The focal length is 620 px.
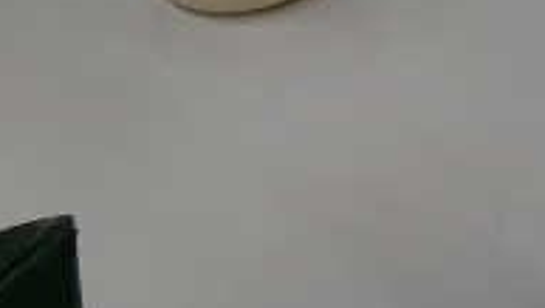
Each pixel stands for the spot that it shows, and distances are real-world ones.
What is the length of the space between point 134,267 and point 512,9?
207mm

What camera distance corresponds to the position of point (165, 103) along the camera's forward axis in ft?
0.898

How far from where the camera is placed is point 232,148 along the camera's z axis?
9.72 inches

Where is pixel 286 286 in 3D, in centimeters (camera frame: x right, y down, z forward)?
(0.5, 4.3, 19.7)

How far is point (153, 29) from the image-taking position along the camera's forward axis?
318mm

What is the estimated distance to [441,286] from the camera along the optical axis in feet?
0.614

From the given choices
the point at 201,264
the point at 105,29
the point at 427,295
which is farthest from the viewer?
the point at 105,29

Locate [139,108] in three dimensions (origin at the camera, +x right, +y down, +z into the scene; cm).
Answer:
(-5.7, -1.9, 27.4)

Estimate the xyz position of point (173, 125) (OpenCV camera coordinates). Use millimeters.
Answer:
(-41, -12, 263)

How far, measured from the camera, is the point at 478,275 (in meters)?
0.188

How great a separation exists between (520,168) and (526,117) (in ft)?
0.092

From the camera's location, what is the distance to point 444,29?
11.14 inches

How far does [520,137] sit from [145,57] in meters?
0.175

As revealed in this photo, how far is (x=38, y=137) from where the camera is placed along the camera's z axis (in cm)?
27.1

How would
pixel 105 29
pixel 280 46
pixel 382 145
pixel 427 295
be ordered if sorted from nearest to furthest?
pixel 427 295 → pixel 382 145 → pixel 280 46 → pixel 105 29

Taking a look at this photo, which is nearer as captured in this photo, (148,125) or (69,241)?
(69,241)

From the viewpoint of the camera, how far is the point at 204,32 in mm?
308

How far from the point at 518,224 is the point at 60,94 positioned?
206 millimetres

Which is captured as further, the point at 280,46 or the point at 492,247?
the point at 280,46

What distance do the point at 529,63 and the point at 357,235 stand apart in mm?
115

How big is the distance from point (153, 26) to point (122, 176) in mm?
104

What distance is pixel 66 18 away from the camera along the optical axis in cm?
33.8

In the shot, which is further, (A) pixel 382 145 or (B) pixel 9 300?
(A) pixel 382 145
